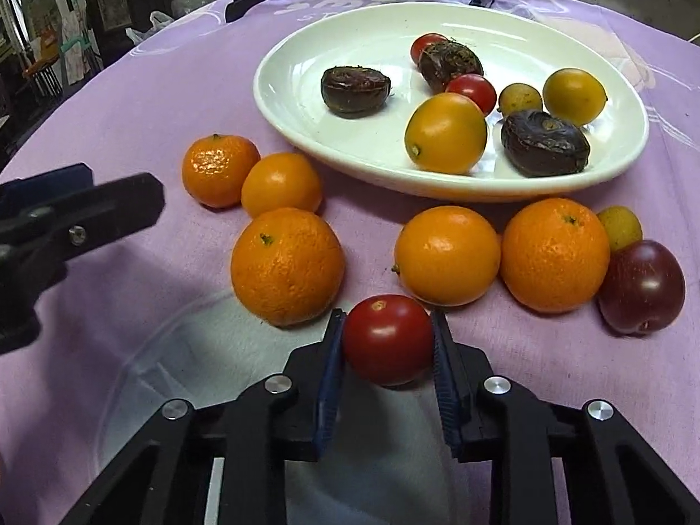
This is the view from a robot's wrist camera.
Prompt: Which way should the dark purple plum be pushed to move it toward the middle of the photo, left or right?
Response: Left.

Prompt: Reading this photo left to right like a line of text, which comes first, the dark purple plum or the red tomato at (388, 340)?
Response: The red tomato.

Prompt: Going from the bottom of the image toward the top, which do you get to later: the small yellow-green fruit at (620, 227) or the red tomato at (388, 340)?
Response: The small yellow-green fruit.

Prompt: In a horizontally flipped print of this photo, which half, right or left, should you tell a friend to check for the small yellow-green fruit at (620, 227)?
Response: Left.

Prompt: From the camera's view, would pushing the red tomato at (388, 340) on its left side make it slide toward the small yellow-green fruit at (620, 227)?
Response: Yes.

